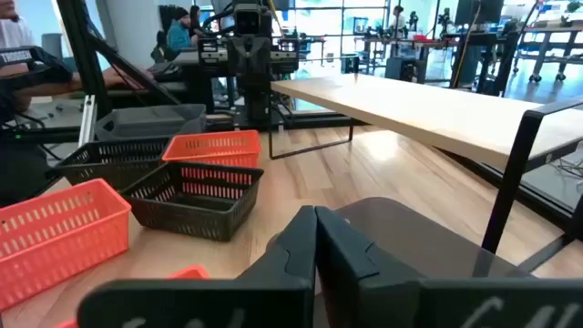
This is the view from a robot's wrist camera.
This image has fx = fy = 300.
What is the two-direction offset between the gripper axis and the orange basket @ (x=47, y=258) (centimetres)?
=> left 24.3 / down 12.6
How much does the wrist need to advance for the fingertips to be even with the orange basket @ (x=47, y=258) (centimetres)?
=> 13.4
Please report the distance between the fingertips and the black basket @ (x=193, y=199). Measure in centimetres.
=> 37.5
